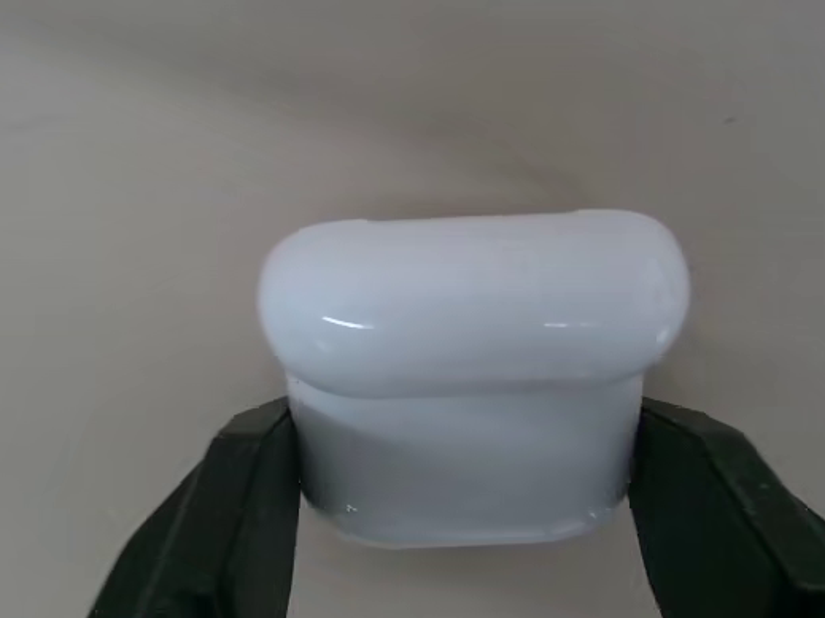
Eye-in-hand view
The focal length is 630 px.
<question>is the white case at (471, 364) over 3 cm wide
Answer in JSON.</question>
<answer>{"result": true}</answer>
